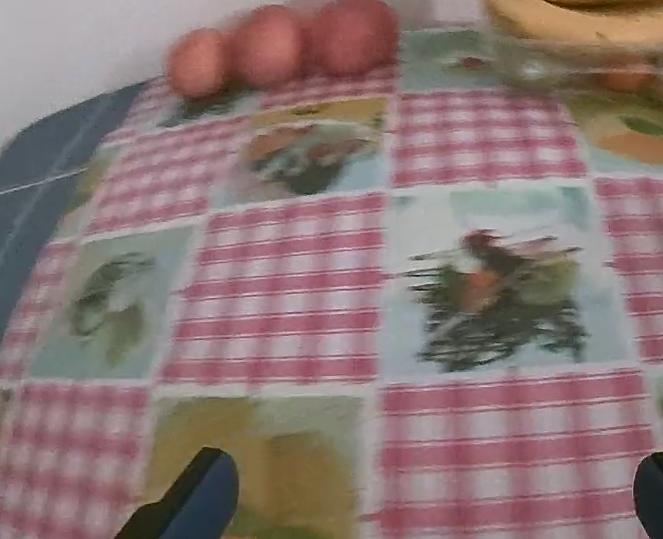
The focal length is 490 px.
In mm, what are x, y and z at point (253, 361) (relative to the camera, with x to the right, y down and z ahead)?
(-41, 46, 245)

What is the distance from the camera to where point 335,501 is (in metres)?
0.190

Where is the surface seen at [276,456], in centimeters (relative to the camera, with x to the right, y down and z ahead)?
(-2.7, 8.4, 20.9)

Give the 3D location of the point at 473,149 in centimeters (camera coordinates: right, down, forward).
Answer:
(8.9, -7.9, 29.8)

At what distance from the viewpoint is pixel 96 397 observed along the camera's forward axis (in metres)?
0.257

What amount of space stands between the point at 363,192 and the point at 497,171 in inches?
3.25

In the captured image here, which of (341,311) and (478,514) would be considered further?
(341,311)

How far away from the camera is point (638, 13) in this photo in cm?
27.5

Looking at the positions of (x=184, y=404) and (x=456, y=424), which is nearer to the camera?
(x=456, y=424)

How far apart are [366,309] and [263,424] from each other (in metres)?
0.078

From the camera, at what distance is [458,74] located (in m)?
0.376

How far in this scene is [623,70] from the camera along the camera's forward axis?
0.921ft

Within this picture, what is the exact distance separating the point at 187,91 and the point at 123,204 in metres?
0.144

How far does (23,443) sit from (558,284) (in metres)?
0.330

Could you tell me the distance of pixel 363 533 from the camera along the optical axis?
0.583ft

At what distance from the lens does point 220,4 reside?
46.8 centimetres

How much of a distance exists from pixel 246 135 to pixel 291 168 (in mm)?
71

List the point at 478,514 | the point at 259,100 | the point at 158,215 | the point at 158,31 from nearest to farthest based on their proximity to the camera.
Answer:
1. the point at 478,514
2. the point at 158,215
3. the point at 259,100
4. the point at 158,31

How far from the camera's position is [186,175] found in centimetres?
36.2

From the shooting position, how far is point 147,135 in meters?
0.428

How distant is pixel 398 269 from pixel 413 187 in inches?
2.38

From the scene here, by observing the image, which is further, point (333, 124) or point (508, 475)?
point (333, 124)

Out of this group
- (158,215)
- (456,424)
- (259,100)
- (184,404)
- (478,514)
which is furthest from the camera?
(259,100)
